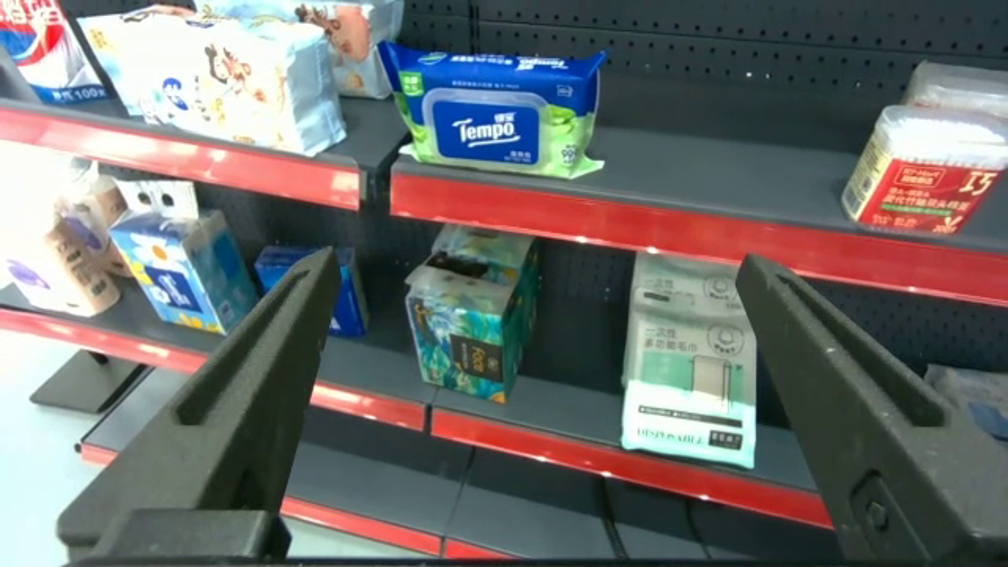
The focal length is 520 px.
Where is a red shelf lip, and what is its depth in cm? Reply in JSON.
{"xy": [893, 265], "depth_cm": 41.9}
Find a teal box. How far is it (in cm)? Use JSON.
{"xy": [180, 251], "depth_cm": 71.0}
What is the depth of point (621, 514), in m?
0.985
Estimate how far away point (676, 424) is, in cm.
68.5
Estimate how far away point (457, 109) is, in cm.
44.1
